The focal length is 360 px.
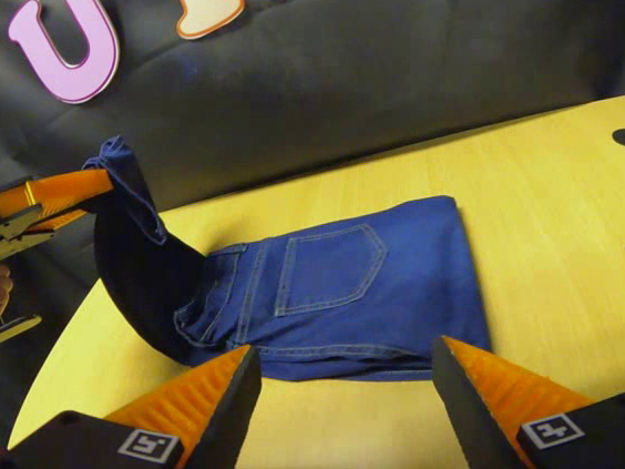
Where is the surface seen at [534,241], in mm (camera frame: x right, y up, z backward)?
(232, -14, -321)

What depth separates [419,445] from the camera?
223mm

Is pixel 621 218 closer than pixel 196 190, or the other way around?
pixel 621 218

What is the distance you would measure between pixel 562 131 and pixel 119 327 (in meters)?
0.79

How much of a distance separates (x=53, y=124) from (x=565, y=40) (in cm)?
100.3

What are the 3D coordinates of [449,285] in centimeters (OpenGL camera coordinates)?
(12.1, -5.4, -29.9)

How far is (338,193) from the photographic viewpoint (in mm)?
550

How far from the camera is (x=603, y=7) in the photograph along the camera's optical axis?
0.31 m

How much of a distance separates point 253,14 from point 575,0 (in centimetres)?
51.8

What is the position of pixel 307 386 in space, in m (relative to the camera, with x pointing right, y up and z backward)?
(-0.007, -0.164, -0.308)

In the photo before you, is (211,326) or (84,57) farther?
(84,57)

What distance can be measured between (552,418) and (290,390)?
280 mm

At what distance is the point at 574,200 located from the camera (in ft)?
1.08

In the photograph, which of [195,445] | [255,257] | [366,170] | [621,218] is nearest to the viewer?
[195,445]

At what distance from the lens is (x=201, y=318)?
0.37 meters

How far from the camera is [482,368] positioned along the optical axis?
115mm

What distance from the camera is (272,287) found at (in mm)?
386

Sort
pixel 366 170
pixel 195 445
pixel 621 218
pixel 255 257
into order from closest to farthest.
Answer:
pixel 195 445, pixel 621 218, pixel 255 257, pixel 366 170

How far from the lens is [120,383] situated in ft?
1.34

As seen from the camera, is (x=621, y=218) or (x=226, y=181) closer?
(x=621, y=218)

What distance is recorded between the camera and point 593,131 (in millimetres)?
384

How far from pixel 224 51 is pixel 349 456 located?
0.60 meters

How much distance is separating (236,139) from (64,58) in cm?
41.6
